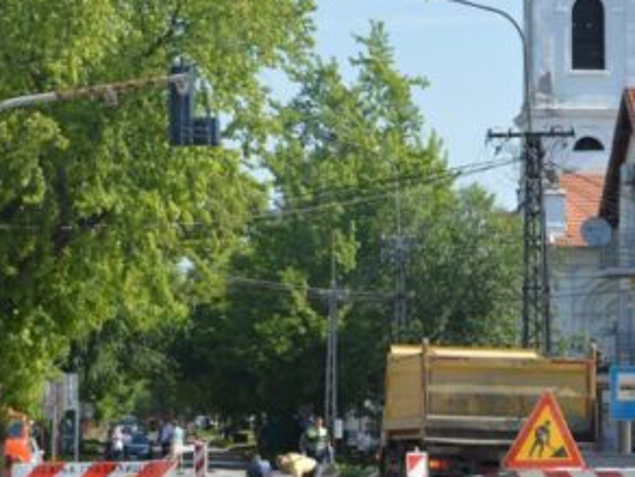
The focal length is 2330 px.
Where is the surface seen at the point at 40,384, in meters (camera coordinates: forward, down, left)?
(46.18, 2.89, 5.51)

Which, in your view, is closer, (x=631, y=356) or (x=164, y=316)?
(x=164, y=316)

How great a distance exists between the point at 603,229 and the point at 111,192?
126 feet

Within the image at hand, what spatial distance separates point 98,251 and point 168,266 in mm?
2689

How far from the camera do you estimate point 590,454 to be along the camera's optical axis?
1420 inches

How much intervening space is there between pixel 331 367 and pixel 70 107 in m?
33.5

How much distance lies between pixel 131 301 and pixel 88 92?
12864 millimetres

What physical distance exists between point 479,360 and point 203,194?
1131 cm

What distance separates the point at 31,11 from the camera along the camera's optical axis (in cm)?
4168

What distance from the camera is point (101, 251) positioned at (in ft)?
143

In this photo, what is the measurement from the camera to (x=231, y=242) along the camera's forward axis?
46399 mm

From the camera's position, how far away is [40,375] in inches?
1797

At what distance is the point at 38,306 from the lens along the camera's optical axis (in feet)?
145

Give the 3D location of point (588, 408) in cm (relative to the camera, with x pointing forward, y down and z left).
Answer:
(3475, 253, -404)

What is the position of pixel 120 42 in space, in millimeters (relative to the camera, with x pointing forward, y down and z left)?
(43283, -3634, 3655)

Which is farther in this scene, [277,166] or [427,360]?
[277,166]

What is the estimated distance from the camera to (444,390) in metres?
34.2

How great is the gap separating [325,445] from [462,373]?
12.4 m

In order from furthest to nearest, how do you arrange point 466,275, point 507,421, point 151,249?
point 466,275 > point 151,249 > point 507,421

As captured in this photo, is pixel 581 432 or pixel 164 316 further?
pixel 164 316

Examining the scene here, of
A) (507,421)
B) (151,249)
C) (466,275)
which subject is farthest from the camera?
(466,275)

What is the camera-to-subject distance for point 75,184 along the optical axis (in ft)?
141

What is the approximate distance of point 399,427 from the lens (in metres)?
35.7
